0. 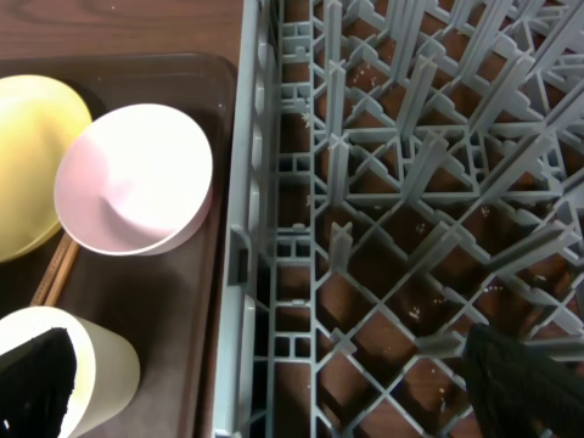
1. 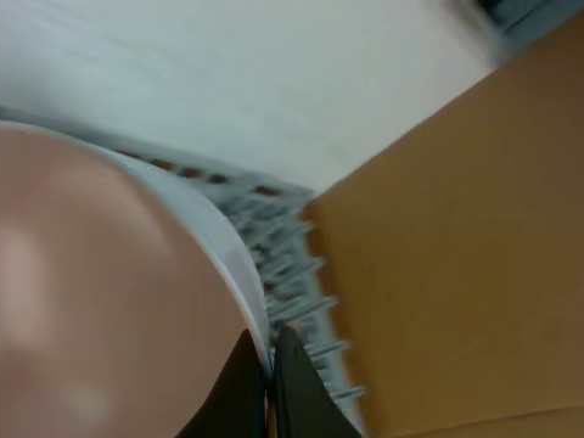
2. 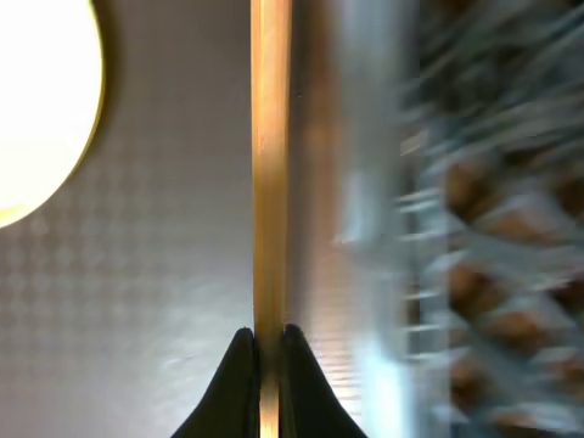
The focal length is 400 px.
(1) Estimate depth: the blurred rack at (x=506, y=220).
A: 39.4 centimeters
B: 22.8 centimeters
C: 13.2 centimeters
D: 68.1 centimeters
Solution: B
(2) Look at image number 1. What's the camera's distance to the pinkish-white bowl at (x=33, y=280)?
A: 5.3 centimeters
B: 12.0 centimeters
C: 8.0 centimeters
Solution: B
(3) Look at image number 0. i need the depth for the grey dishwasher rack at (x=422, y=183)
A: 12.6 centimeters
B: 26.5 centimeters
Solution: B
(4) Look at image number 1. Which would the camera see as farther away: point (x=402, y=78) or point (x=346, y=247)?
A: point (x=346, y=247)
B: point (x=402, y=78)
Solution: A
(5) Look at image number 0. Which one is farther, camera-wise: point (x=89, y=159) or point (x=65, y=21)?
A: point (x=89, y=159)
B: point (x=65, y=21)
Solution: B
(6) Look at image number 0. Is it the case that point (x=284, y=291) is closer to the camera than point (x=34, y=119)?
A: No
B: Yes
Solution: B
